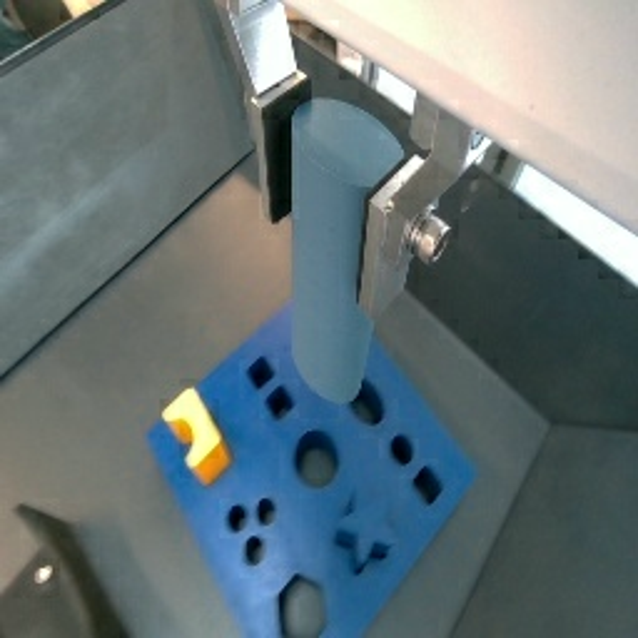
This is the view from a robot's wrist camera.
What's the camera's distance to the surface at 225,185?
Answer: About 57.2 centimeters
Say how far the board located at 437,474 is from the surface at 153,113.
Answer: About 48.7 centimeters
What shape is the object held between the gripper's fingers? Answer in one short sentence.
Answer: It is a cylinder.
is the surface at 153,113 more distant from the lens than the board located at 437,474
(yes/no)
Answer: Yes
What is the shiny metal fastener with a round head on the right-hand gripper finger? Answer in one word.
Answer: Bolt
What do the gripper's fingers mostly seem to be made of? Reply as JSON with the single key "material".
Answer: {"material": "metal"}
